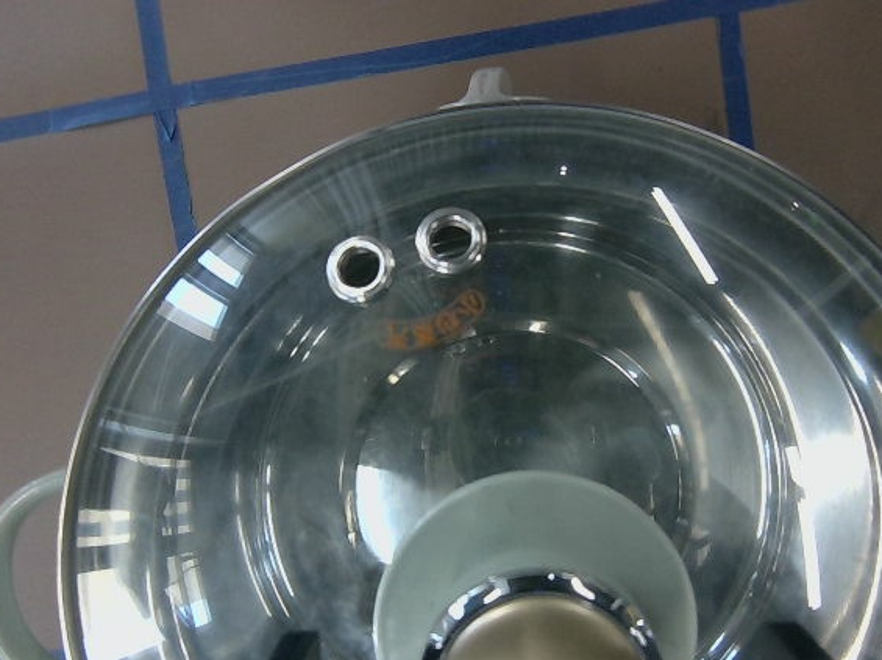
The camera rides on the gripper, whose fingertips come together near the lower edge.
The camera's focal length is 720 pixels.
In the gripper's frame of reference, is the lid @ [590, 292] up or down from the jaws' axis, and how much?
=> up 7.9 centimeters
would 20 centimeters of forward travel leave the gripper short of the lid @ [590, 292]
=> no
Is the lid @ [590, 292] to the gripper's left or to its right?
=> right
